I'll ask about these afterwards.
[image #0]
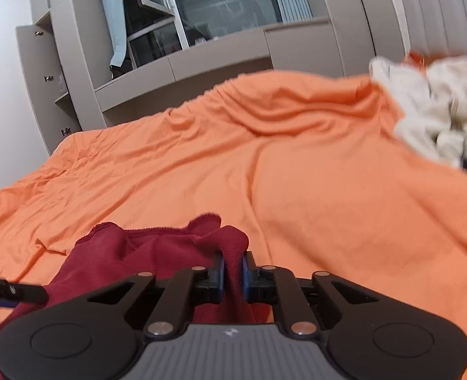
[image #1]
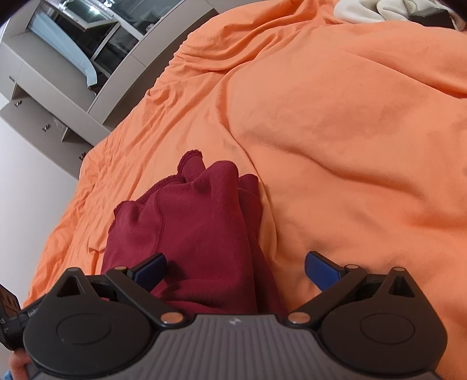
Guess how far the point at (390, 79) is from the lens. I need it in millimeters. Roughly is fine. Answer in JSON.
{"estimate_mm": 112}
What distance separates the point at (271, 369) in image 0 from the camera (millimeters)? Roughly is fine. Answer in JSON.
{"estimate_mm": 41}
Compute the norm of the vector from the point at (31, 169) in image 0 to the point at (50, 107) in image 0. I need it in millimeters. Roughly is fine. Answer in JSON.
{"estimate_mm": 600}
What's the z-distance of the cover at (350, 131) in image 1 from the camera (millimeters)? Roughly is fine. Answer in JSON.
{"estimate_mm": 135}
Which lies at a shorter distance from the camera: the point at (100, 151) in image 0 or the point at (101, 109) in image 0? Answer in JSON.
{"estimate": "point at (100, 151) in image 0"}
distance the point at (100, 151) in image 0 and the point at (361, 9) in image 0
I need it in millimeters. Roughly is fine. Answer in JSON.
{"estimate_mm": 1792}
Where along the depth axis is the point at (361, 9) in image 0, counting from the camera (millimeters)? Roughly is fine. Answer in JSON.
{"estimate_mm": 1121}
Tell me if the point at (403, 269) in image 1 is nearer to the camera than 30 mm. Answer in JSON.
{"estimate": false}
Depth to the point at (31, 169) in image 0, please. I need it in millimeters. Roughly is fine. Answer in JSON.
{"estimate_mm": 1455}
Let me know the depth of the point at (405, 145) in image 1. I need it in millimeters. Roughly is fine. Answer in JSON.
{"estimate_mm": 102}
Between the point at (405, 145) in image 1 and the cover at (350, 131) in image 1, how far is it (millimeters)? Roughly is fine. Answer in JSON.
{"estimate_mm": 44}
